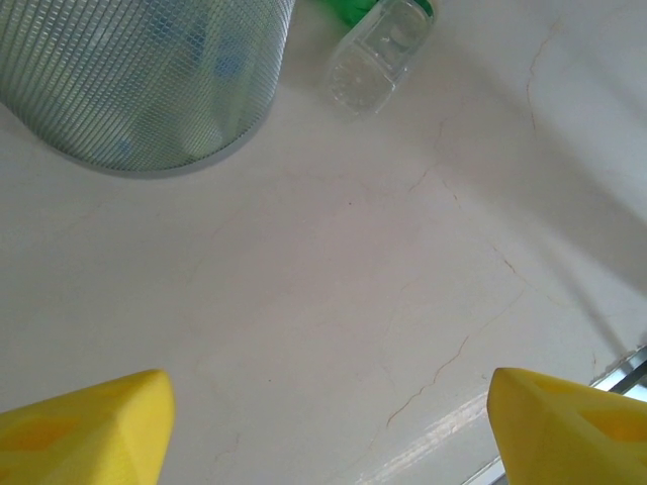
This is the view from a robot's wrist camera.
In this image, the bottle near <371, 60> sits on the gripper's right.
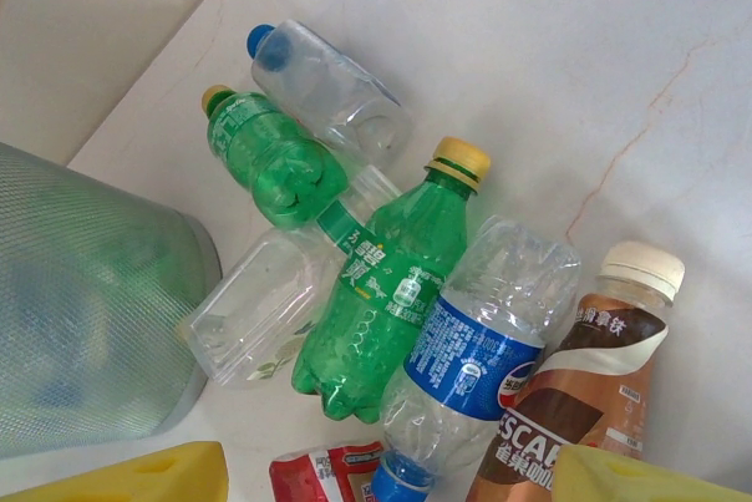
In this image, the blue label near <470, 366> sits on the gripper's right.
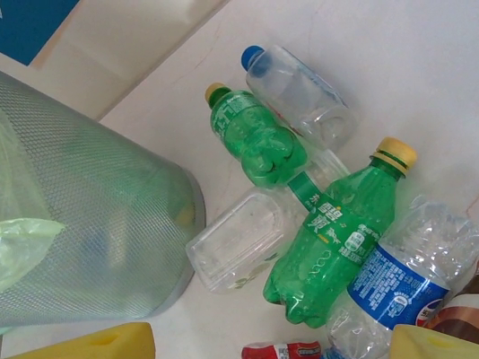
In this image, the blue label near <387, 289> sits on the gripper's right.
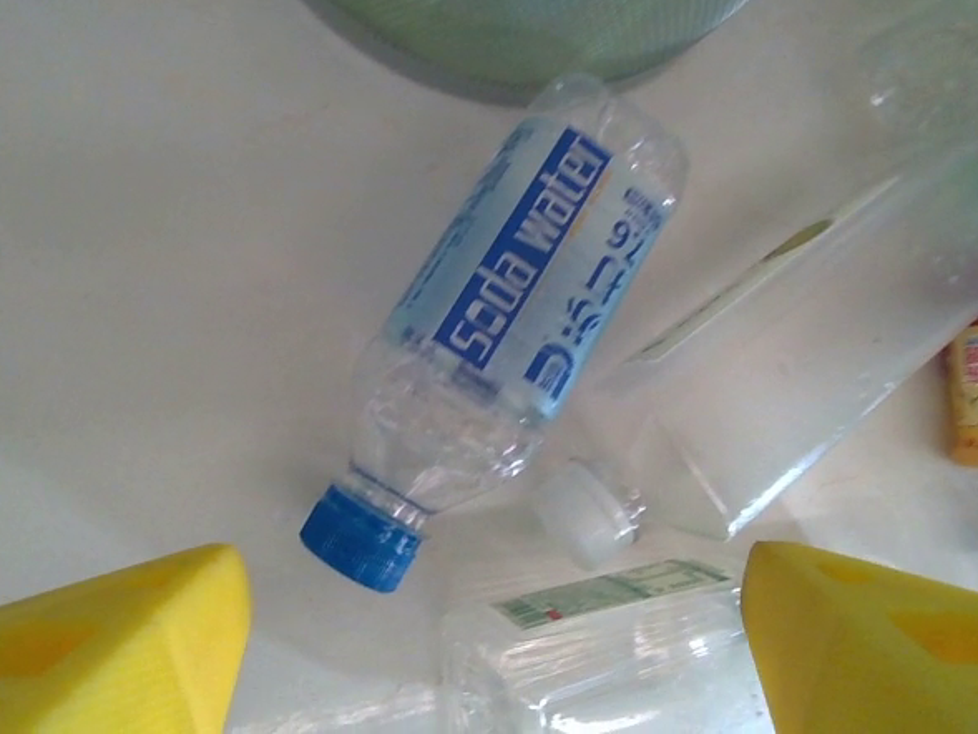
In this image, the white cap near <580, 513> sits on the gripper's right.
